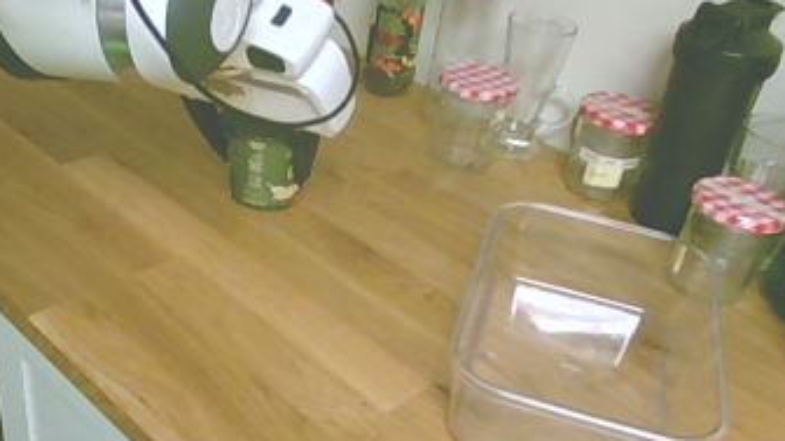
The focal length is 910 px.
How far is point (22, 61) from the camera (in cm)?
61.8
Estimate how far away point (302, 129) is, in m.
0.782
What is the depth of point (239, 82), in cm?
75.6
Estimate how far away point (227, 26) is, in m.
0.598
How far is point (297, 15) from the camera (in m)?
0.687
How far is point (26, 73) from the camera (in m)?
0.634
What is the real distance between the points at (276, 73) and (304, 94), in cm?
3.3
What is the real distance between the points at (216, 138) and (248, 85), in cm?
12.1
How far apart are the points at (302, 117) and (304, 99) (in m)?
0.025
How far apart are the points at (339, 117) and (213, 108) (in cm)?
14.9
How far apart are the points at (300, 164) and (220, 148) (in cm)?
9.1
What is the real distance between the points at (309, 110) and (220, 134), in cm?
14.5
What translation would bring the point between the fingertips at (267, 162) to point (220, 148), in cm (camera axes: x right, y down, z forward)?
-4.5, -1.3, -0.3
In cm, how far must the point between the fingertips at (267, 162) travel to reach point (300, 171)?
5.1
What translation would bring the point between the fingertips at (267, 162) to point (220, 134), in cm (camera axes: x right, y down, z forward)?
-4.3, -2.3, -1.8
